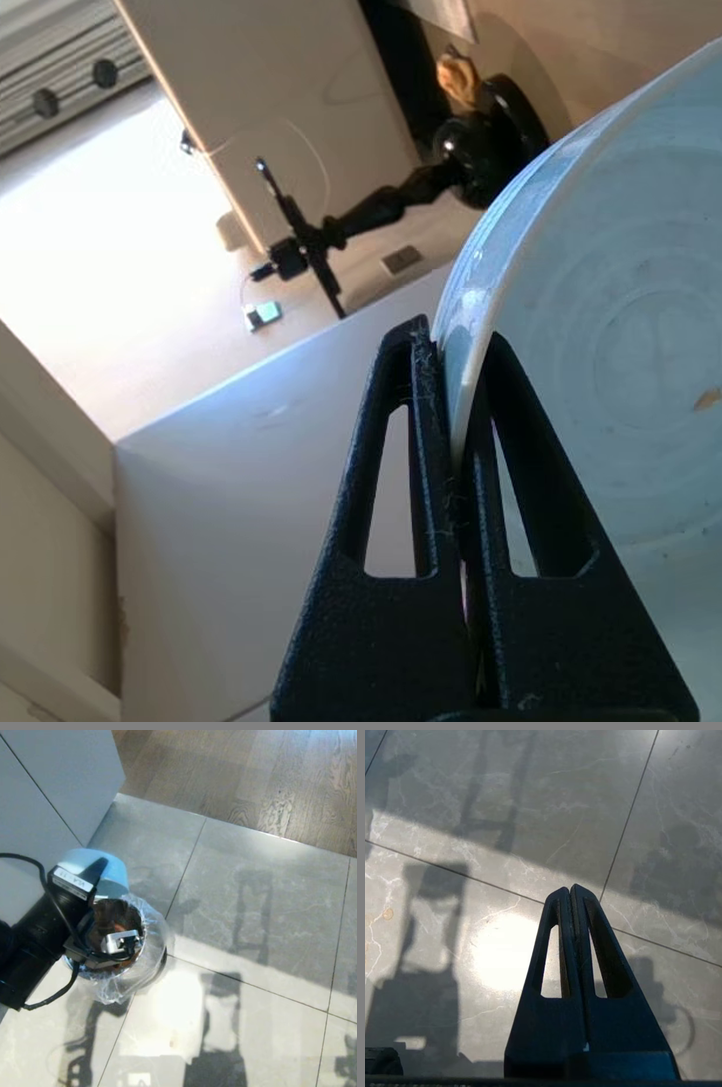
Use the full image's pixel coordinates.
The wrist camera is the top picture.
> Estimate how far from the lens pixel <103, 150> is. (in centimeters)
Roughly 329 centimeters
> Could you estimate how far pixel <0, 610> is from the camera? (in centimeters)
Roughly 49 centimeters
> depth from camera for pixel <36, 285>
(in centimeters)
Roughly 253 centimeters
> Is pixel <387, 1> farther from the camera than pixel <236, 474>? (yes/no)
Yes
